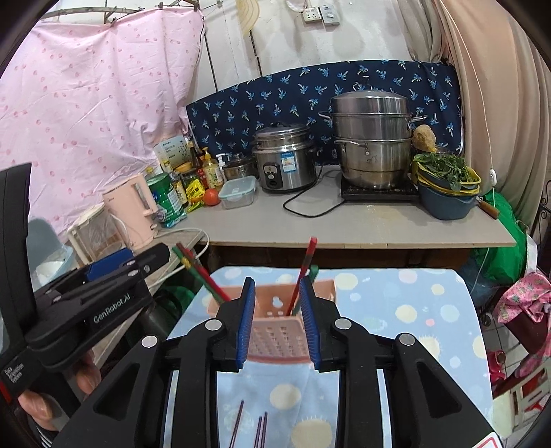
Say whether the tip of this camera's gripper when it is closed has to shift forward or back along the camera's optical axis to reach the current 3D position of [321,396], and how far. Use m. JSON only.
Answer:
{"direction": "forward", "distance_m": 0.134}

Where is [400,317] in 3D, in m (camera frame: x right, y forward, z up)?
(0.246, 0.349, -0.170)

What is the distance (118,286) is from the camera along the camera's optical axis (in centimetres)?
8.7

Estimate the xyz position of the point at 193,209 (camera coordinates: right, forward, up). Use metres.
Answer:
(-0.380, 0.916, 0.103)

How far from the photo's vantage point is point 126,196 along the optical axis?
588 millimetres

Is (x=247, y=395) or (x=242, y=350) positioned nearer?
(x=242, y=350)

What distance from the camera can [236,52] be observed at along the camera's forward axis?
861 millimetres

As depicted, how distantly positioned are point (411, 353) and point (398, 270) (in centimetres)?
47.3

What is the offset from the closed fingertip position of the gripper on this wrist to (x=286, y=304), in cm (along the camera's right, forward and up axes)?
(1.5, 20.6, -8.3)

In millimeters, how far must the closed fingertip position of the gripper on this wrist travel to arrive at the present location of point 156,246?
107

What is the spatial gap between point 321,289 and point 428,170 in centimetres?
50.0

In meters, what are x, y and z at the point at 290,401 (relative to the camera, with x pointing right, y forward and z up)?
(0.021, 0.265, -0.276)

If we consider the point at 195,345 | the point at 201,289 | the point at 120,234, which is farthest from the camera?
the point at 120,234

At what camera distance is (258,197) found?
88.8 centimetres

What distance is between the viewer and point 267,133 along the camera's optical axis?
29.61 inches

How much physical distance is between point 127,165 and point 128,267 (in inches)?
35.60

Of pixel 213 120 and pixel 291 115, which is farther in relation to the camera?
pixel 213 120

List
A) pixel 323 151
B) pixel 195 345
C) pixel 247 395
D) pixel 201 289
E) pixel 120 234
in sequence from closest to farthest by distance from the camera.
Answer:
pixel 195 345, pixel 247 395, pixel 201 289, pixel 120 234, pixel 323 151

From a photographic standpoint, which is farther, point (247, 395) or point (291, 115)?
point (291, 115)

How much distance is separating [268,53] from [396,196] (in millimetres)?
963

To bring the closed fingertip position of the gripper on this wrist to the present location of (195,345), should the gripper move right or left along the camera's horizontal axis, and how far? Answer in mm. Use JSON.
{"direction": "left", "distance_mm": 30}

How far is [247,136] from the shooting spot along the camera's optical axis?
1070 mm

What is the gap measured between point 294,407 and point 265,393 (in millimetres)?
58

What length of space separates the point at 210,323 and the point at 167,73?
1.234m

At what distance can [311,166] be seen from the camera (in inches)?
32.89

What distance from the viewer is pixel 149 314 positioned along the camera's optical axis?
57.8 cm

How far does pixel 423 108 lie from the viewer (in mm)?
680
